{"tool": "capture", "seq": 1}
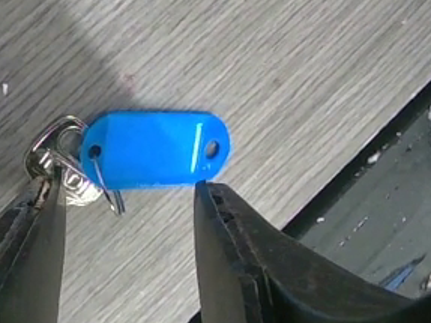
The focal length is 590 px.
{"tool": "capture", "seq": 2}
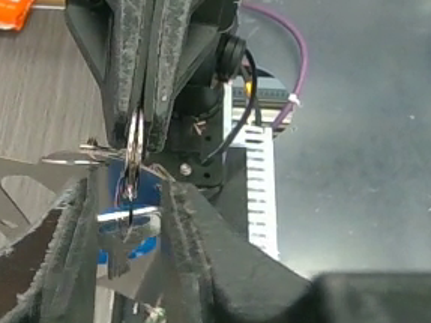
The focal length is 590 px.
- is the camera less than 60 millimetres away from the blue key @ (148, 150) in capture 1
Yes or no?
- no
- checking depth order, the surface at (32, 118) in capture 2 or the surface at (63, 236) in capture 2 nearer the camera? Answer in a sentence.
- The surface at (63, 236) in capture 2 sits closer.
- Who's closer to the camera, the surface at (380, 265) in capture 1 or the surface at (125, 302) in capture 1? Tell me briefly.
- the surface at (125, 302) in capture 1
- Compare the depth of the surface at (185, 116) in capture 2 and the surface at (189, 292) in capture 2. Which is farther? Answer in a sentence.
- The surface at (185, 116) in capture 2 is deeper.
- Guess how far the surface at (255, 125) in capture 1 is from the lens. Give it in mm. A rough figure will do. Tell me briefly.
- Looks like 186 millimetres.
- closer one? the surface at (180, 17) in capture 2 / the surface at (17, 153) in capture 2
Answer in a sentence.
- The surface at (180, 17) in capture 2 is closest.
